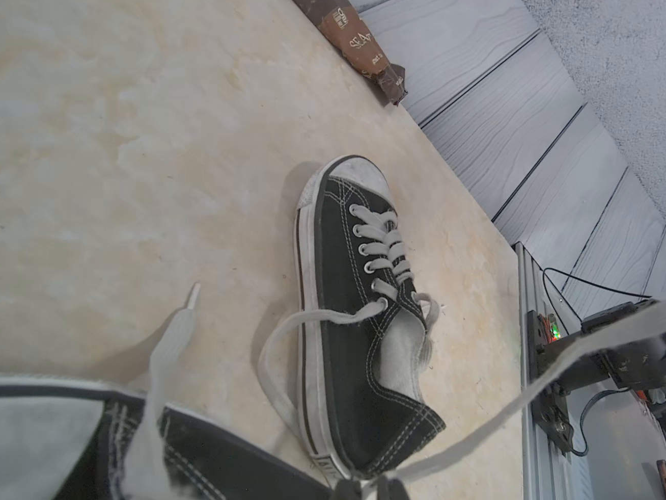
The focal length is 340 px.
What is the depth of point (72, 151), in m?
0.174
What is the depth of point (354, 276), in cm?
23.9
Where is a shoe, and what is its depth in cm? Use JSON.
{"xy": [363, 419], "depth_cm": 18.7}
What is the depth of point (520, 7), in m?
0.520
